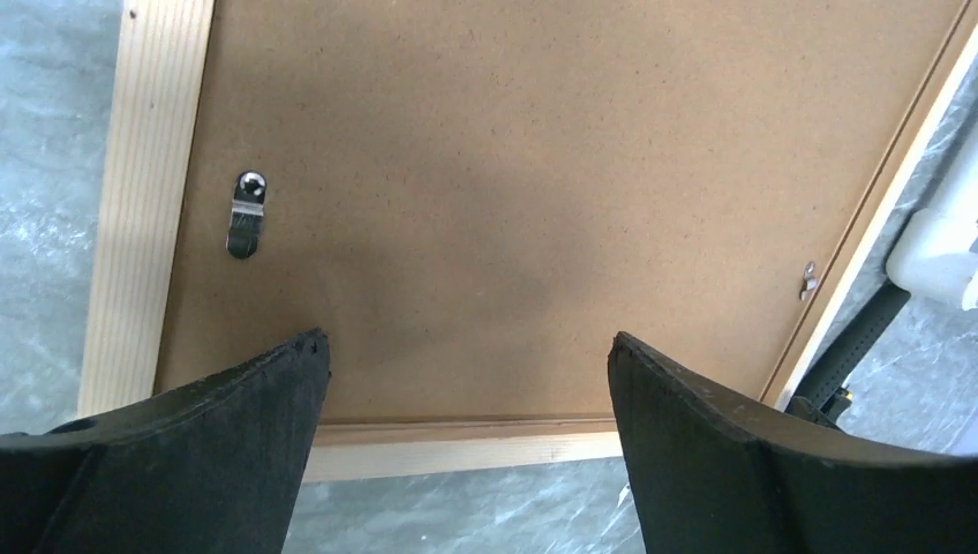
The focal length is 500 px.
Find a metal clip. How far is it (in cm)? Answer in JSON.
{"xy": [249, 189], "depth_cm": 13.2}
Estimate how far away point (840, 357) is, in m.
0.332
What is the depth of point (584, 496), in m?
0.270
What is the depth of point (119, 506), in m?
0.065
